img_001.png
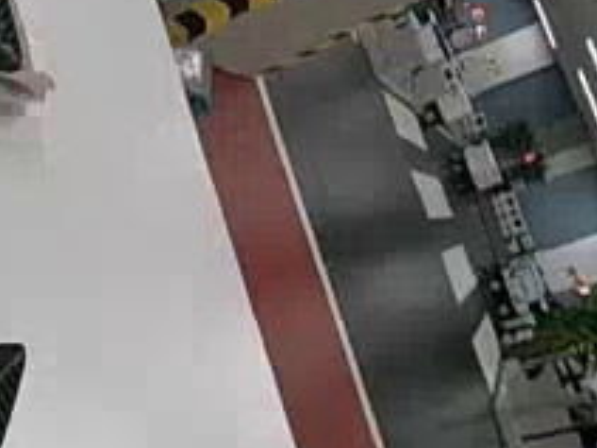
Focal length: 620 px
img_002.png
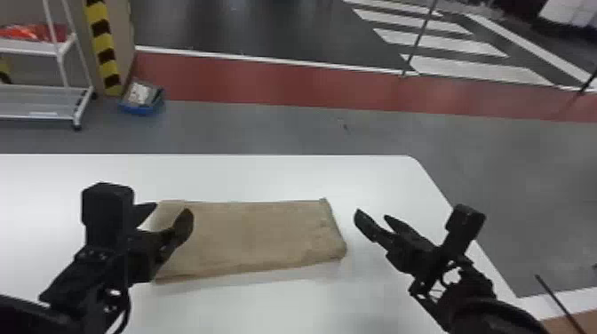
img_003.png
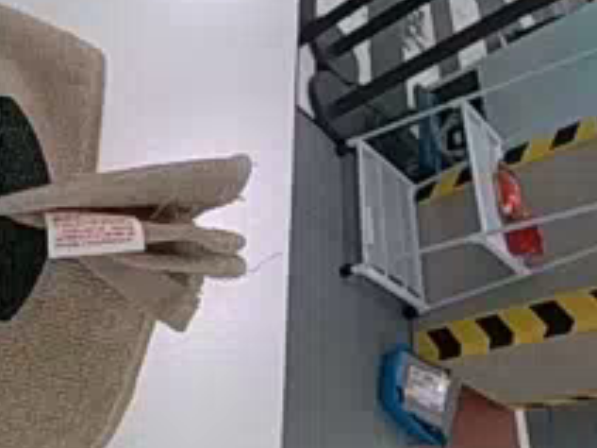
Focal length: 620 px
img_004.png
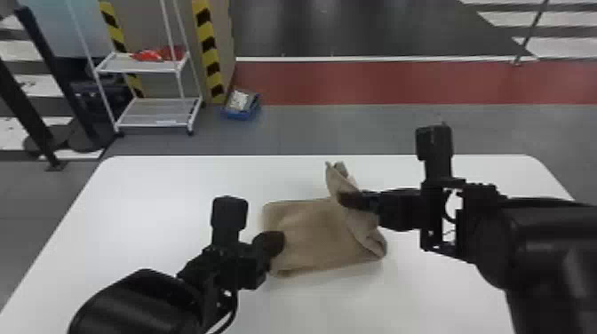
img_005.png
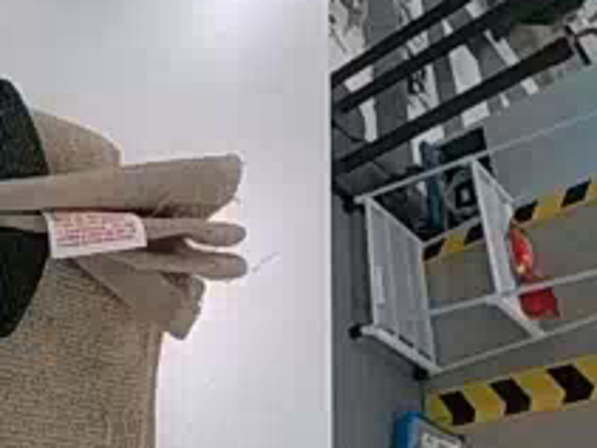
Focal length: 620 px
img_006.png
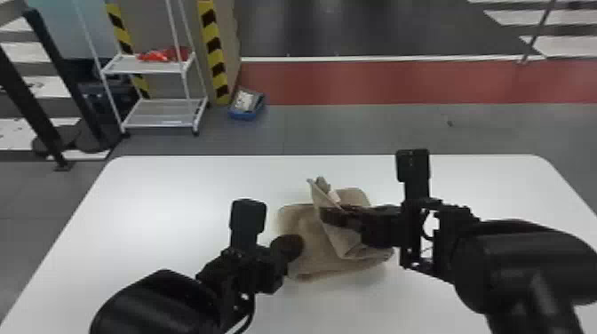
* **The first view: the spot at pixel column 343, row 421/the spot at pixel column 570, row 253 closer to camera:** The spot at pixel column 343, row 421.
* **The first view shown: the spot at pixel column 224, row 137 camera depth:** 2.75 m.
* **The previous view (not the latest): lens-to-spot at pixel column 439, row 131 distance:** 3.23 m.
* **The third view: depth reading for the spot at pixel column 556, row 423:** 3.23 m.
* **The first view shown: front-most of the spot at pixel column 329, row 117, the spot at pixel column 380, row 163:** The spot at pixel column 329, row 117.
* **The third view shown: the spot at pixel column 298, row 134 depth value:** 2.16 m.
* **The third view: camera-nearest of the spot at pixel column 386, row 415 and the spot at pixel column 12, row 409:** The spot at pixel column 12, row 409.
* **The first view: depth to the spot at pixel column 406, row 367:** 4.11 m.
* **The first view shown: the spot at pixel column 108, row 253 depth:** 0.34 m.
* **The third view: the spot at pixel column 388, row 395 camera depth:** 2.00 m.
